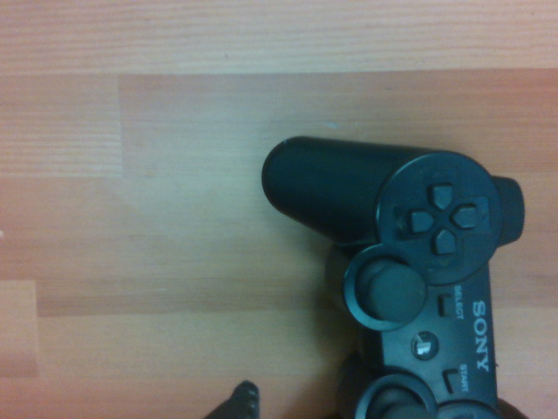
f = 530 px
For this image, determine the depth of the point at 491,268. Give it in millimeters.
221 mm
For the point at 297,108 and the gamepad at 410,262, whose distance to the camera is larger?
the point at 297,108
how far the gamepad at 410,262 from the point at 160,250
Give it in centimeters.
10.4 cm
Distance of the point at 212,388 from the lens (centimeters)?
22.3 cm
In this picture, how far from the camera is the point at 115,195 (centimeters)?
22.0 cm
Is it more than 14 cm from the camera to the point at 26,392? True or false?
true
